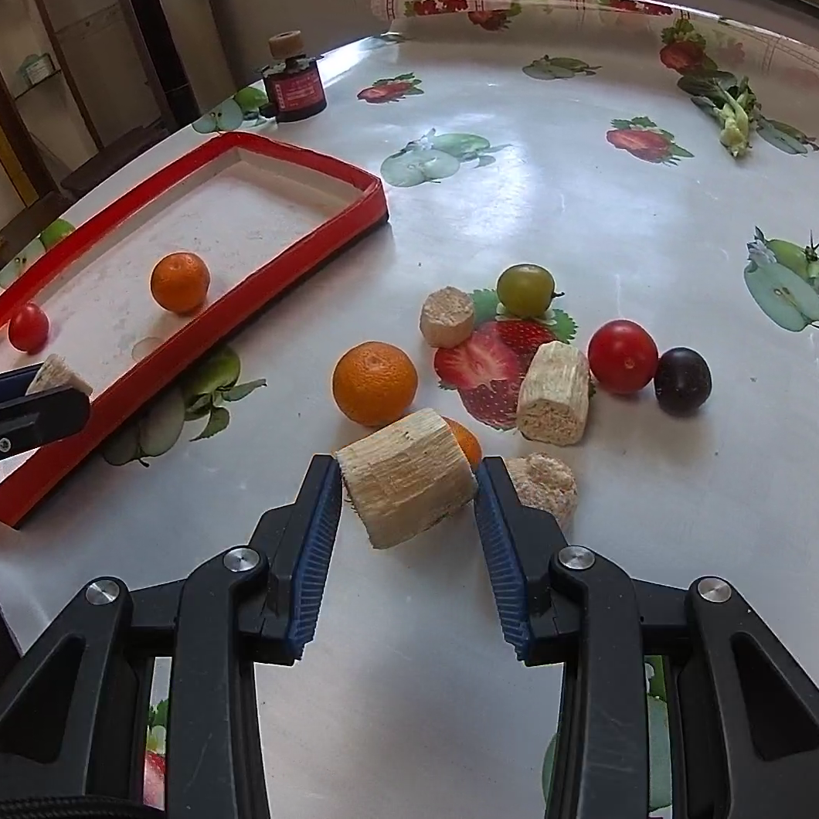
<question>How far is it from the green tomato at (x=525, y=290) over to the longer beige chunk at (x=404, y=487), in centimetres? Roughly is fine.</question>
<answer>About 14 cm apart.</answer>
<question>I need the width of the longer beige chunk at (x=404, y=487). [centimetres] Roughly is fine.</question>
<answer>Close to 3 cm.</answer>
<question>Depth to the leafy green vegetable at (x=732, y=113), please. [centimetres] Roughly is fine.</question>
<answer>32 cm from the camera.</answer>
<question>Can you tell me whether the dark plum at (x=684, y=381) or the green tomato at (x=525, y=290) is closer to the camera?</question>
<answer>Going with the dark plum.</answer>
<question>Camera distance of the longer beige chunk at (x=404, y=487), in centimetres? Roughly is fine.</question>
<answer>The longer beige chunk at (x=404, y=487) sits about 11 cm away.</answer>
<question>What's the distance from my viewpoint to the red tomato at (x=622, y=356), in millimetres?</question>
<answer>177 mm or so.</answer>
